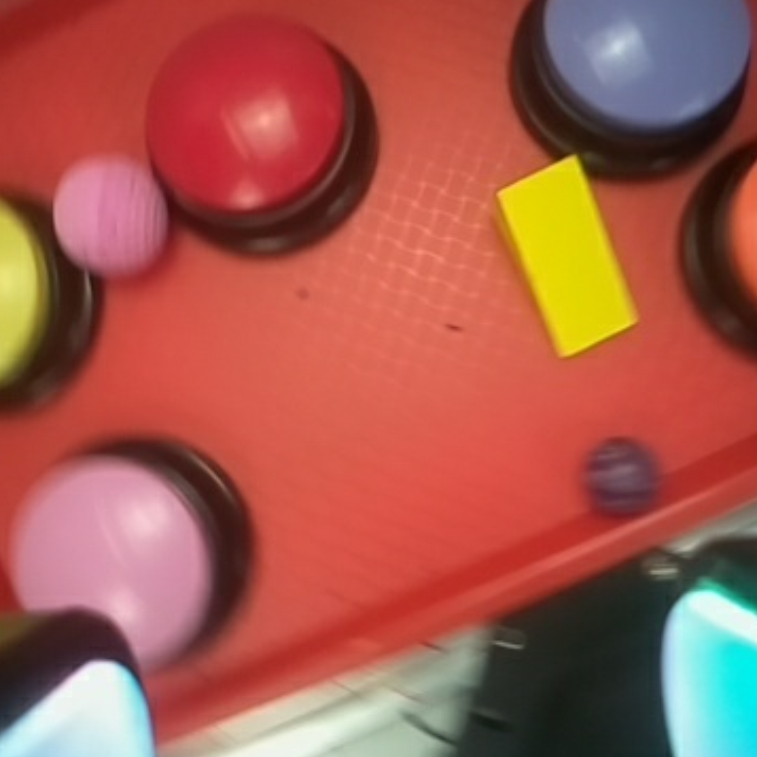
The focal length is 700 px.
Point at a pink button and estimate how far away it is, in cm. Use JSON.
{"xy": [113, 558], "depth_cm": 23.4}
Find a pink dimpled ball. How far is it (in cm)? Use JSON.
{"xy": [113, 215], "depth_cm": 24.3}
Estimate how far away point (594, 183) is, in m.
0.263
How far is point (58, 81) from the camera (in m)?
0.281
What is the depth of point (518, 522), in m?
0.259
